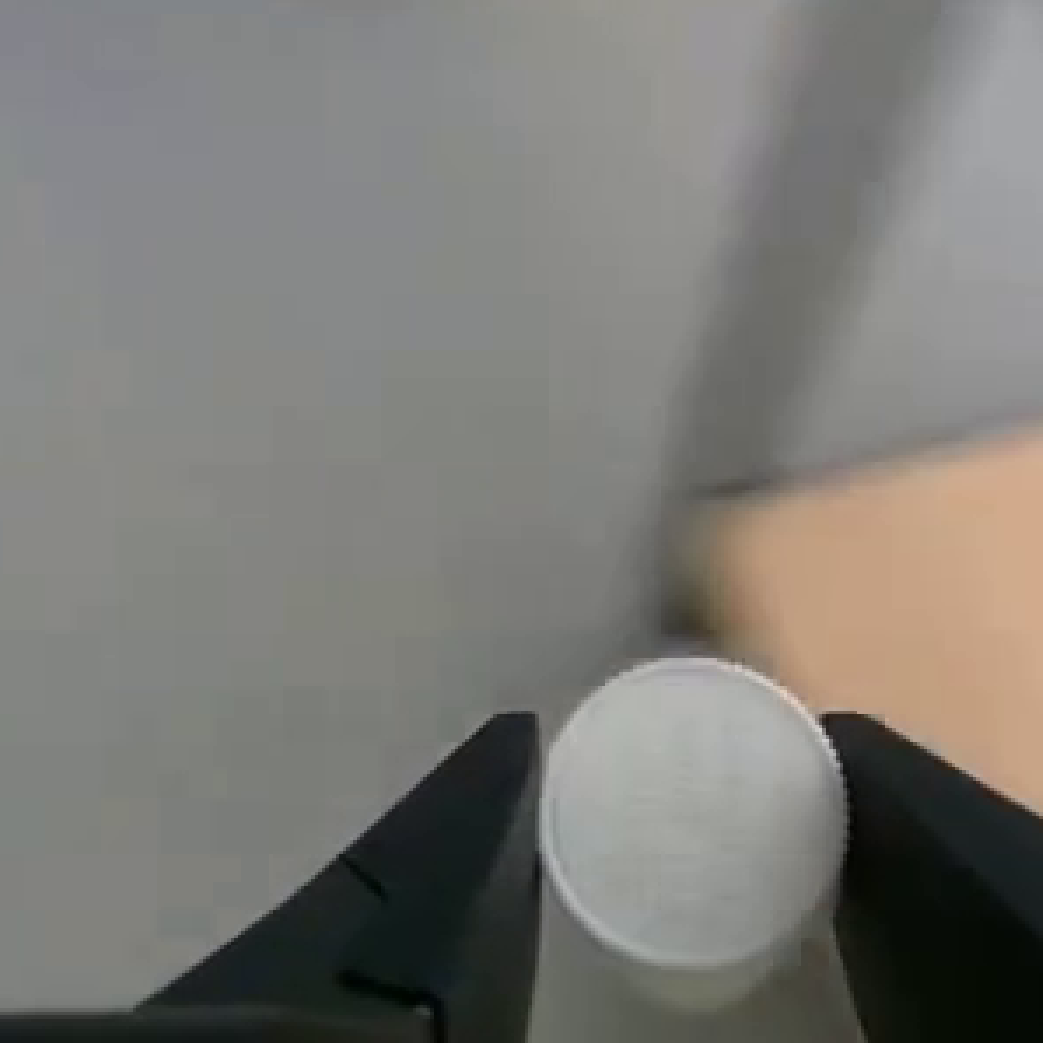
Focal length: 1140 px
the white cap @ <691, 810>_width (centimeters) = 2.6
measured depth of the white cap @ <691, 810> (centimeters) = 9.3
